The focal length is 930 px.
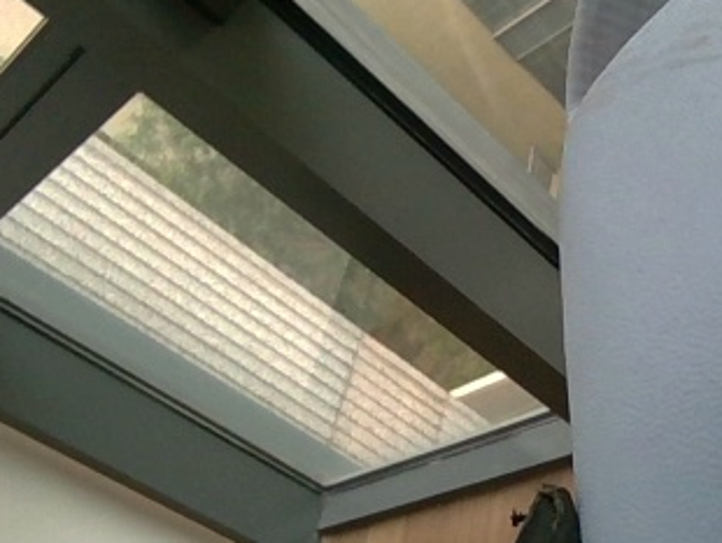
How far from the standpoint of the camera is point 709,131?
0.08m

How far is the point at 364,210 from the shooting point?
755 millimetres

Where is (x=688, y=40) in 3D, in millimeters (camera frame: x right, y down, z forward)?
(32, -23, 90)

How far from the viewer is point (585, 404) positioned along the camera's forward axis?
0.279 ft

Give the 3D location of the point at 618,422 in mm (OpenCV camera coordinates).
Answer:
(22, 13, 78)

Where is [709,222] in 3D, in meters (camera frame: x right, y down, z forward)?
(0.029, -0.004, 0.075)

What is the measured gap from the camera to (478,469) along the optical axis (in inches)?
48.28

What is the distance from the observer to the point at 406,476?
1355 mm

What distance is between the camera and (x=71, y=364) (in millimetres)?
1286

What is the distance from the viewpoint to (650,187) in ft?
0.28

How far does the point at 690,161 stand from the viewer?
0.08 m

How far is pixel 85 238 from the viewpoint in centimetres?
125.9
